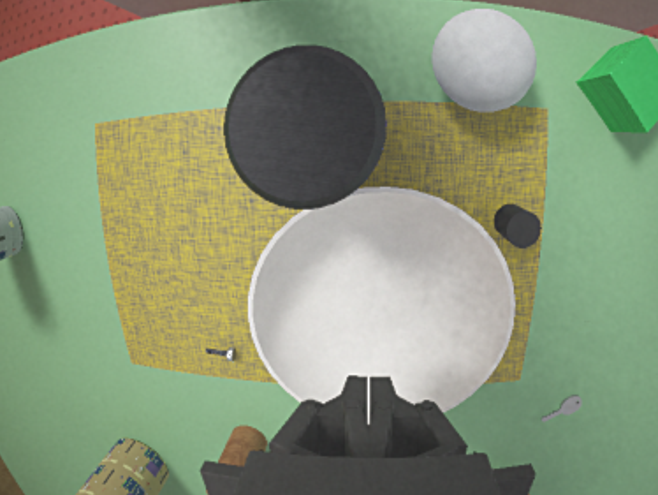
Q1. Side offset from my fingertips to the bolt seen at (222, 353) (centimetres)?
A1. 12.3 centimetres to the left

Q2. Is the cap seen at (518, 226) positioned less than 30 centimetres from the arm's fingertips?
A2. yes

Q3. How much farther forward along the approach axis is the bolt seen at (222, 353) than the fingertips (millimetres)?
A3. 133 millimetres

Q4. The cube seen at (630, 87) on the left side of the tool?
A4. no

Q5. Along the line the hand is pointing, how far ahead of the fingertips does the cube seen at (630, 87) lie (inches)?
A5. 3.2 inches

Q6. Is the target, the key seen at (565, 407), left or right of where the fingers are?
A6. right

